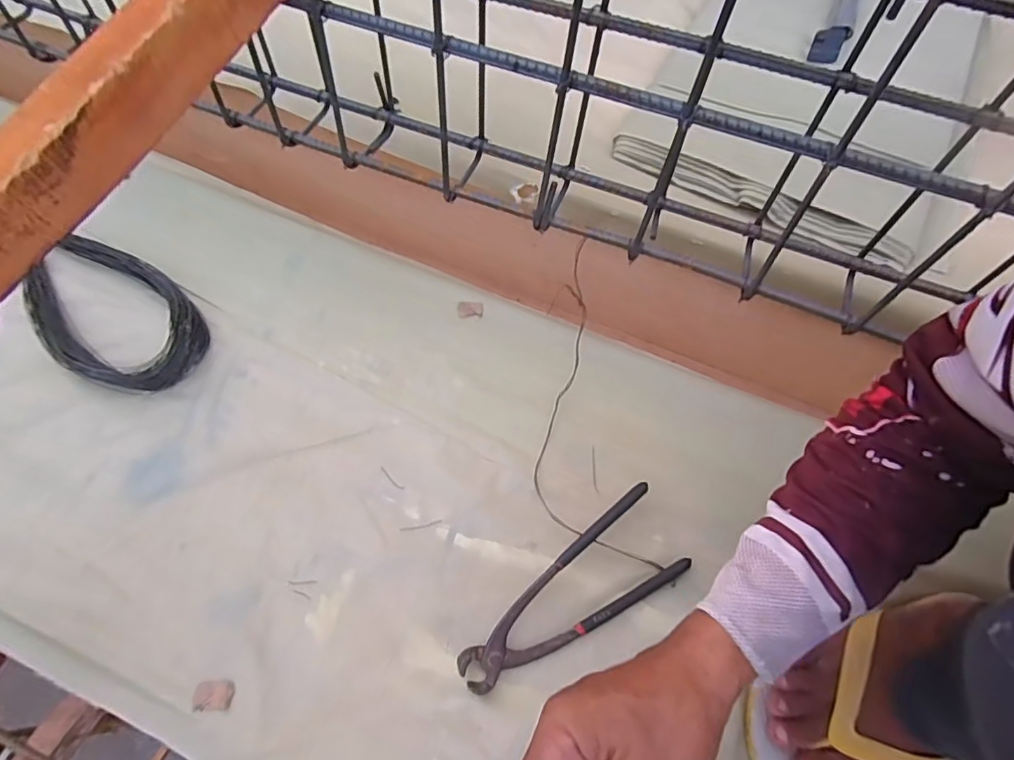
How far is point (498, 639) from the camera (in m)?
0.440
